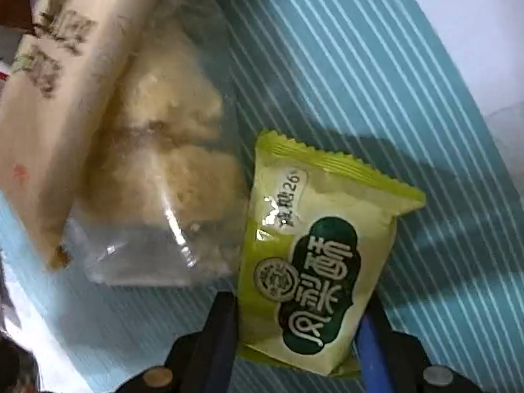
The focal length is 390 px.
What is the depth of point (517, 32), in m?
0.112
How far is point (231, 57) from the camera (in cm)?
13.5
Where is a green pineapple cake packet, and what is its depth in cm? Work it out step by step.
Pixel: (324, 213)
Endpoints: (279, 363), (346, 154)
Size in pixels = √((346 - 279)² + (363 - 154)²) = 219 px
True size ≈ 6.9 cm
Depth = focal length × true size / size in pixels = 390 × 6.9 / 219 = 12.3 cm
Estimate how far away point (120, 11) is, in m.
0.091
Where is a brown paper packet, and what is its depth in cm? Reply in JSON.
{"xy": [96, 5], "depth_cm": 9.1}
